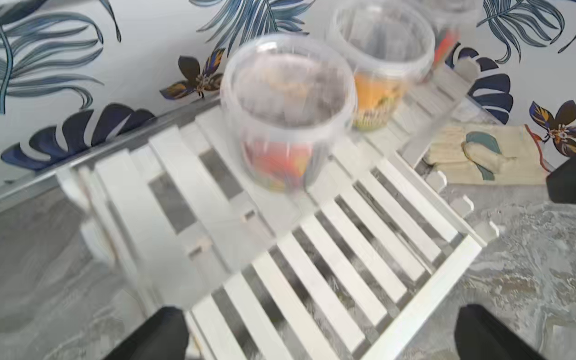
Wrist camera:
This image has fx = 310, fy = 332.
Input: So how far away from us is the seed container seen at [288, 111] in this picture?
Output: 149 millimeters
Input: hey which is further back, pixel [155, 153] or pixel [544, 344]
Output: Pixel [544, 344]
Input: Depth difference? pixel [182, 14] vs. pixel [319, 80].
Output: 304 millimeters
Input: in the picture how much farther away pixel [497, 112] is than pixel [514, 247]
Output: 187 millimeters
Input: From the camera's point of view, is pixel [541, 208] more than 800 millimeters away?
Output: No
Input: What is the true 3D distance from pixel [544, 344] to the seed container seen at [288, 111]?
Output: 513 millimeters
